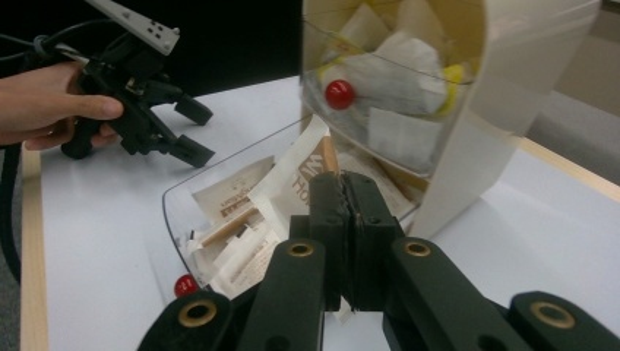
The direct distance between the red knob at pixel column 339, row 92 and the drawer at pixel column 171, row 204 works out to fourteen centimetres.
